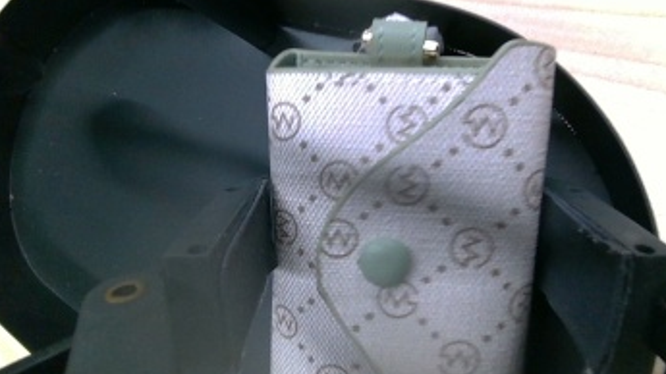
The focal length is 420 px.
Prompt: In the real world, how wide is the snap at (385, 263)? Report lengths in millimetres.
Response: 10 mm wide.

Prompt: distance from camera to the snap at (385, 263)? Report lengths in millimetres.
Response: The snap at (385, 263) sits about 82 mm away.

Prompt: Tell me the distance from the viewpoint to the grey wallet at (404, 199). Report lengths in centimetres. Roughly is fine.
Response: That's 8 cm.

